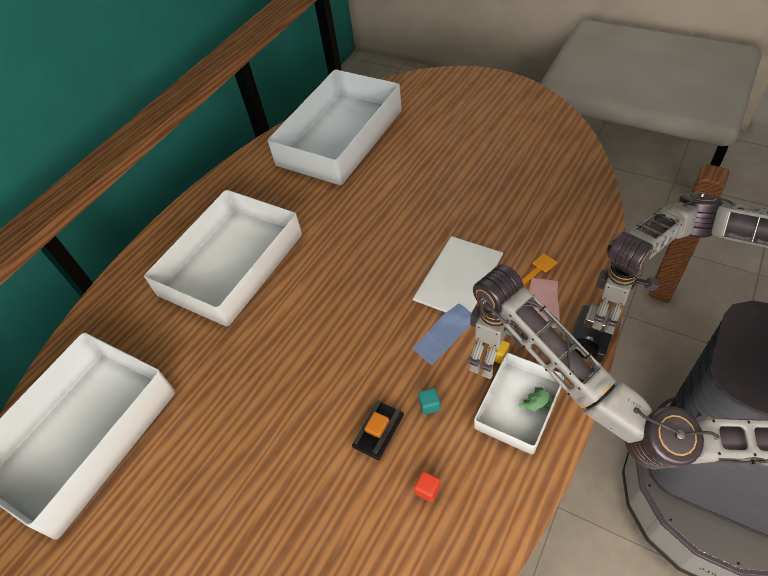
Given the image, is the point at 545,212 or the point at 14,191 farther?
the point at 14,191

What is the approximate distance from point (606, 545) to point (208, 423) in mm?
1380

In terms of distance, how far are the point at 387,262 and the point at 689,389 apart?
938 millimetres

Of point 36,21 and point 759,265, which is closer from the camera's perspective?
point 36,21

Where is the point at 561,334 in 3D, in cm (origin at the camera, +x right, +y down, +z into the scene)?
(49.6, 13.0, 164.0)

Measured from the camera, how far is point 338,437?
1.520 m

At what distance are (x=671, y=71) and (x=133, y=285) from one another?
2.527 meters

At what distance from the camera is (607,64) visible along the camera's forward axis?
2.831 meters

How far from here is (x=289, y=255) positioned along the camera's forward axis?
192.7cm

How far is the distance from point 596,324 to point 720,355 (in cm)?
29.3

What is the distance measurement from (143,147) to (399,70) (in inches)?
85.36

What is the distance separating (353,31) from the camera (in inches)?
154.75

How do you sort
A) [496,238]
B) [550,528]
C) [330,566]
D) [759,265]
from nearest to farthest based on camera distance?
[330,566] → [496,238] → [550,528] → [759,265]

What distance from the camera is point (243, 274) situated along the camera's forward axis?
6.201 feet

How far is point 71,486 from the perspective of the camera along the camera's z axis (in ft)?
4.619

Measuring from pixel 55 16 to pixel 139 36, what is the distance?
38.6 centimetres

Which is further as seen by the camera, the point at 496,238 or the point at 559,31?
the point at 559,31

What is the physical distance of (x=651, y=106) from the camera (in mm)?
2606

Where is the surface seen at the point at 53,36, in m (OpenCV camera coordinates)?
(-1.227, -0.934, 2.177)

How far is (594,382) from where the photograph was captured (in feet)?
3.471

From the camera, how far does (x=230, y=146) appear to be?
3.233 metres

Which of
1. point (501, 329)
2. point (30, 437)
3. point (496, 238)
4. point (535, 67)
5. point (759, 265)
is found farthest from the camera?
point (535, 67)

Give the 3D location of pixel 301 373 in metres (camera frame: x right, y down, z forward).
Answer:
(-0.232, 0.240, 1.648)
